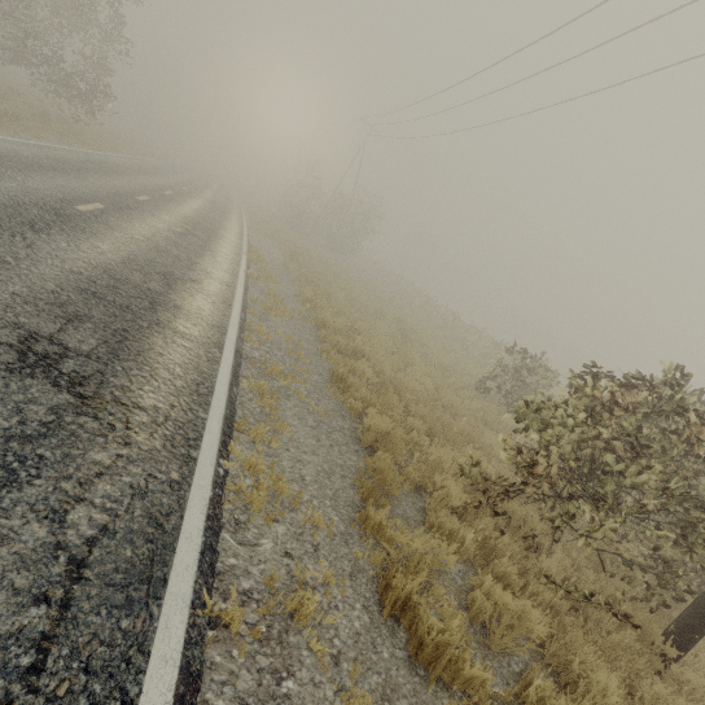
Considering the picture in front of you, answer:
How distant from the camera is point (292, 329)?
32.8ft

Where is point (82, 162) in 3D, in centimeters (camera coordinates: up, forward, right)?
(655, 1453, -931)

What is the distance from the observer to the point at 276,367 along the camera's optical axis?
6.82m

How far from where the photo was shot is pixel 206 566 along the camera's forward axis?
296cm

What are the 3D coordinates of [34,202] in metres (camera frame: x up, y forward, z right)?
(2.76, 7.76, -5.85)

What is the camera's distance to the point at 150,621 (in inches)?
94.1

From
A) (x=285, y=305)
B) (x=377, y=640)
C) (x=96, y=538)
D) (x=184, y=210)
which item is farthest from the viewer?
(x=184, y=210)

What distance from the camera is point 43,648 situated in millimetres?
2012

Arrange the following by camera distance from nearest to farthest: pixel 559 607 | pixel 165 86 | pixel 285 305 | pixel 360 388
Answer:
pixel 559 607, pixel 360 388, pixel 285 305, pixel 165 86

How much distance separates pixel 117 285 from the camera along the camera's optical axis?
6320mm

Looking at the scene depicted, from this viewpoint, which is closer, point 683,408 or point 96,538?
point 96,538

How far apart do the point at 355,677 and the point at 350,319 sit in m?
11.8

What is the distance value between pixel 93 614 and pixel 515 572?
14.1ft

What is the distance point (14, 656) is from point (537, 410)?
211 inches

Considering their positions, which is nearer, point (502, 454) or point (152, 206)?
point (502, 454)

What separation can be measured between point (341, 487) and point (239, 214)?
25.9m

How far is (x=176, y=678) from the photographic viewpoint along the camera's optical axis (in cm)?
222

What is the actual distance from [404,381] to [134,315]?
6.10m

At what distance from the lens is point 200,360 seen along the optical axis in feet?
18.5

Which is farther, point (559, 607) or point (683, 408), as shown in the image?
point (559, 607)

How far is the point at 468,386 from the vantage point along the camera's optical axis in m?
12.4

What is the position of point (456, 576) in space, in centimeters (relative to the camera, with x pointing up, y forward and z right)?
(-247, 453, 116)

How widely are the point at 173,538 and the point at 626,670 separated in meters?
4.77
